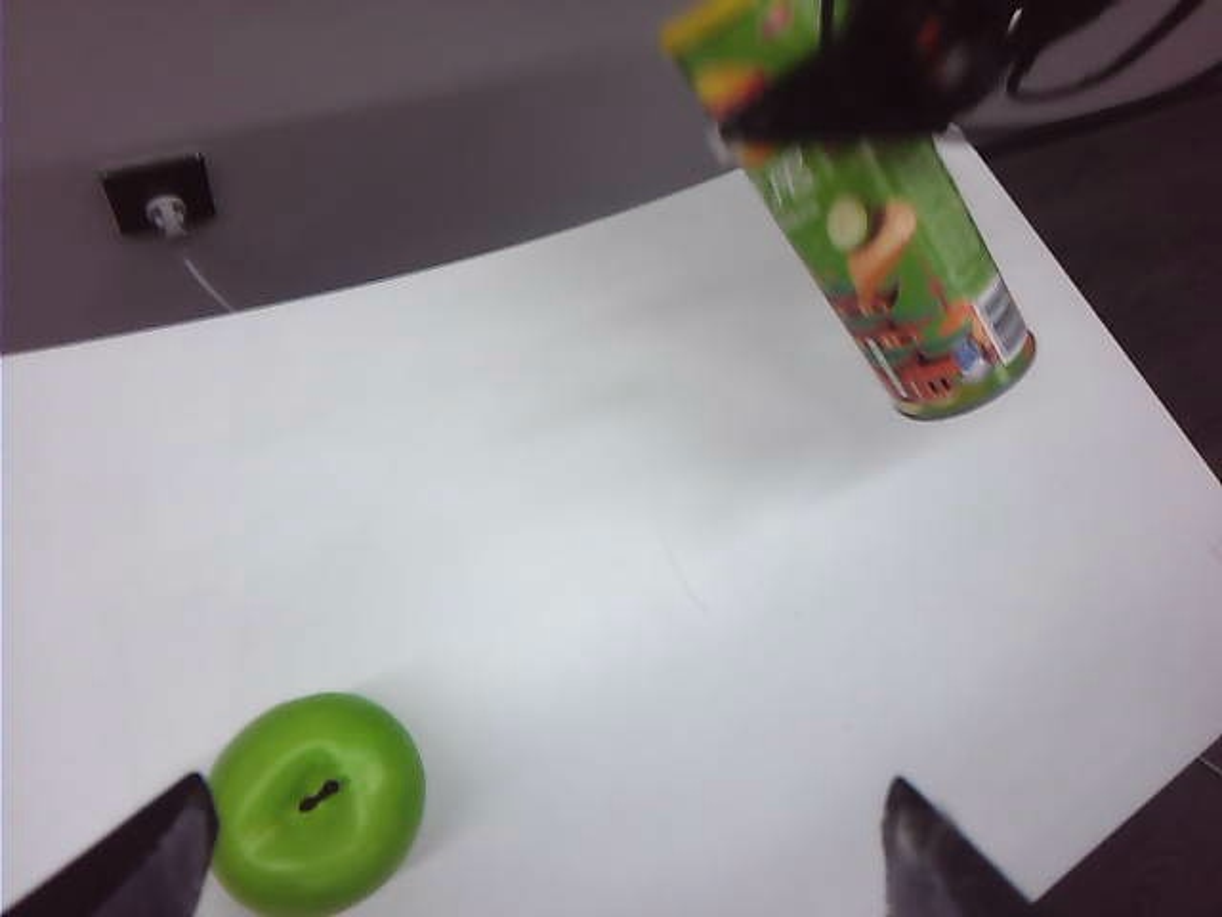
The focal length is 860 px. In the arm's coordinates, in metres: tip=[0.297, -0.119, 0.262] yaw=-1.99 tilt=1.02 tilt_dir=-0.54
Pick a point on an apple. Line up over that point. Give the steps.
Apple: at (316, 784)
Spot straight below the gripper: (447, 903)
Gap right in the picture ≈ -0.054 m
Gap up in the picture ≈ 0.035 m
Picture right, in the arm's axes = (cos(yaw), sin(yaw)) = (cos(-1.99), sin(-1.99)) = (-0.407, -0.913)
Picture up, in the arm's axes = (-sin(yaw), cos(yaw)) = (0.913, -0.407)
Move = gap right × picture right + gap up × picture up = -0.054 × (-0.407, -0.913) + 0.035 × (0.913, -0.407) = (0.054, 0.035) m
Target = tip + move = (0.297, -0.119) + (0.054, 0.035) = (0.351, -0.084) m
Length of the move = √(0.054² + 0.035²) = 0.064 m
Lined up before the move (within 0.02 m)? 0.064 ≥ 0.02, so no
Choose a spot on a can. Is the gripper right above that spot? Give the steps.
Can: at (871, 211)
Spot straight below the gripper: (447, 903)
Gap right in the picture ≈ 0.128 m
Gap up in the picture ≈ 0.240 m
Picture right, in the arm's axes = (cos(yaw), sin(yaw)) = (cos(-1.99), sin(-1.99)) = (-0.407, -0.913)
Picture up, in the arm's axes = (-sin(yaw), cos(yaw)) = (0.913, -0.407)
Move = gap right × picture right + gap up × picture up = 0.128 × (-0.407, -0.913) + 0.240 × (0.913, -0.407) = (0.167, -0.215) m
Target = tip + move = (0.297, -0.119) + (0.167, -0.215) = (0.464, -0.334) m
Length of the move = √(0.167² + (-0.215)²) = 0.272 m
Lined up (within 0.02 m)? 0.272 ≥ 0.02, so no
